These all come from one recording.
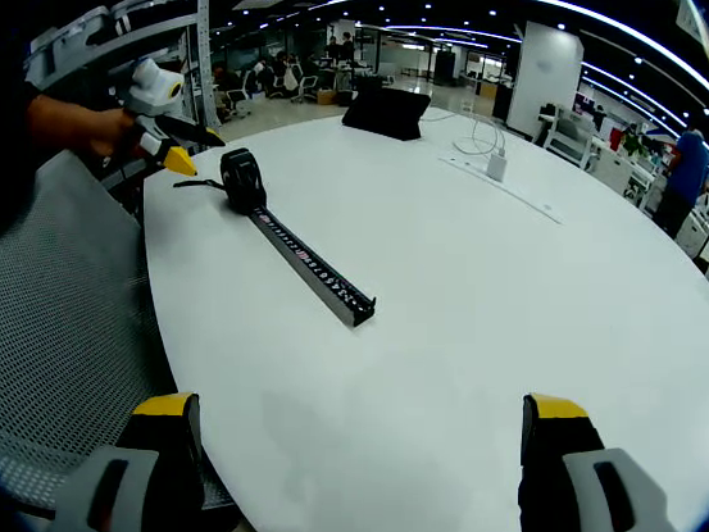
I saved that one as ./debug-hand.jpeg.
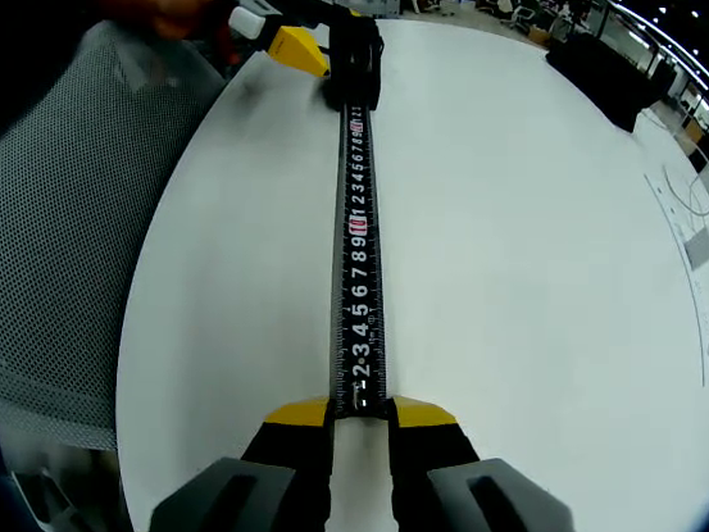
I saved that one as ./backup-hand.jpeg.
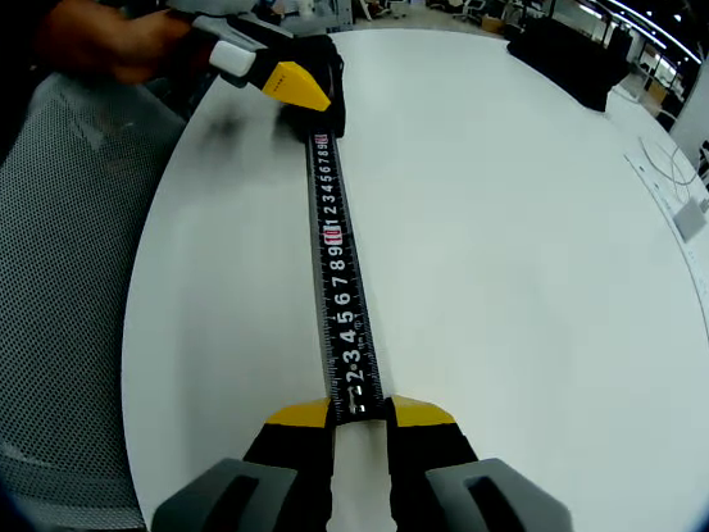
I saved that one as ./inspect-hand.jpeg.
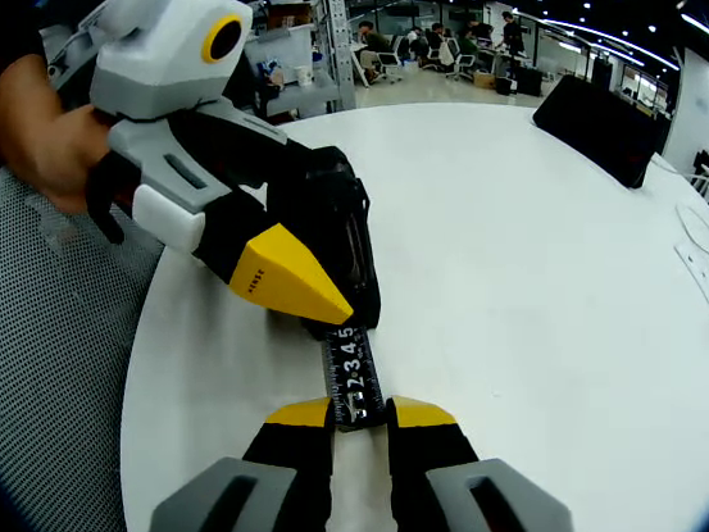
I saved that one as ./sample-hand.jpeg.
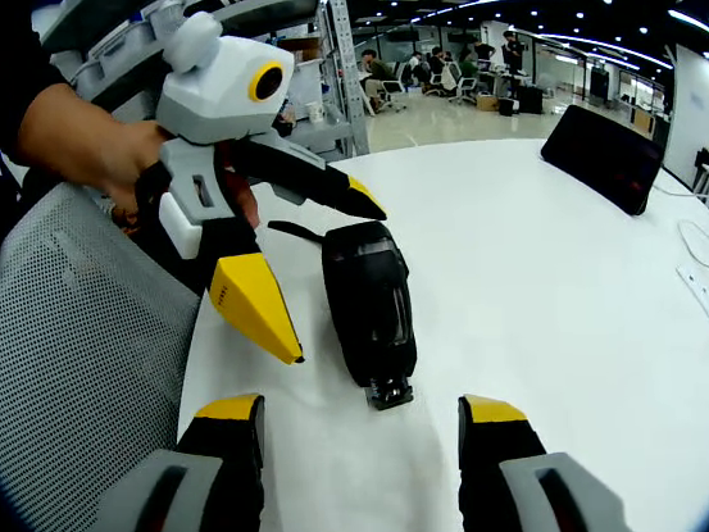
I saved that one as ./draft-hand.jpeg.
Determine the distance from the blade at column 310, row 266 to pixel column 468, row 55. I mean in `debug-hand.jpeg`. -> 6.9 m.
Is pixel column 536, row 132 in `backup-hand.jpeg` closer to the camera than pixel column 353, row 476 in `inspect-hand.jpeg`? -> No.
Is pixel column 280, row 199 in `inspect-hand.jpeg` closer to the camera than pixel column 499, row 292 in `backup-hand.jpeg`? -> No.
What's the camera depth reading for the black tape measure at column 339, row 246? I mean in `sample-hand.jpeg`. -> 0.1 m.
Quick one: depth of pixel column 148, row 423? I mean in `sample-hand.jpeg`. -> 0.1 m.
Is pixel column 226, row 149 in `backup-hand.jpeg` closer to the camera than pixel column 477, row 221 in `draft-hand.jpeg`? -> Yes.
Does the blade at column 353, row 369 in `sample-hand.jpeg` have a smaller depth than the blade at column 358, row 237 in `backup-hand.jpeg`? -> Yes.
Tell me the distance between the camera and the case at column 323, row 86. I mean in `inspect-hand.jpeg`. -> 0.2 m.
